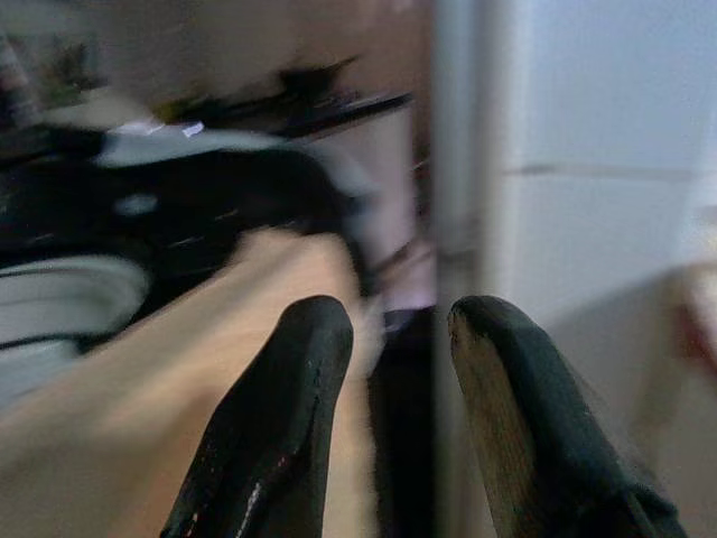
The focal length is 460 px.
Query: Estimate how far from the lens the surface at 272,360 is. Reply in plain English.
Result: The image puts the surface at 272,360 at a depth of 0.071 m.
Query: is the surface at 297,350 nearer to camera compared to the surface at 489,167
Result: yes
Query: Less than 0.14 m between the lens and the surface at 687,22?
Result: no
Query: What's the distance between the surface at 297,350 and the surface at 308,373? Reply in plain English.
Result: The vector from the surface at 297,350 to the surface at 308,373 has a length of 0.005 m.
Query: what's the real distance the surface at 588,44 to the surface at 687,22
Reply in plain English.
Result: Measured point to point, the surface at 588,44 and the surface at 687,22 are 0.052 m apart.
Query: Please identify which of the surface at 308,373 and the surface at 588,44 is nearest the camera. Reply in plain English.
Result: Of the surface at 308,373 and the surface at 588,44, nearest the camera position is the surface at 308,373.
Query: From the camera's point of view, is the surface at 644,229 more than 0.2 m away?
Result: yes
